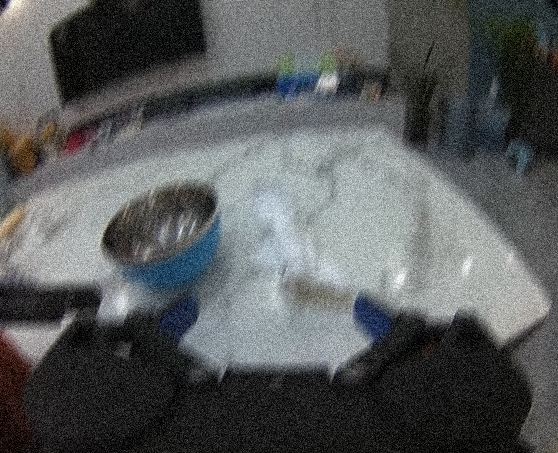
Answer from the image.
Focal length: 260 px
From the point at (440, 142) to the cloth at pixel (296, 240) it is 1702 millimeters.
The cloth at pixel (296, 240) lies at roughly 257 millimeters from the camera.
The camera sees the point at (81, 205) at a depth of 447 millimeters.
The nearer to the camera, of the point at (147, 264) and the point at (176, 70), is the point at (147, 264).
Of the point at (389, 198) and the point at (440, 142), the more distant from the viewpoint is the point at (440, 142).
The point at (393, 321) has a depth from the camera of 91 millimeters.
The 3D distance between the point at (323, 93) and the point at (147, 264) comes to 1514 millimeters.
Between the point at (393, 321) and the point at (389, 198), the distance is 288 millimeters.
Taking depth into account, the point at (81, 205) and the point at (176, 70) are 1352 millimeters apart.
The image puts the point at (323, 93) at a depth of 1375 millimeters.
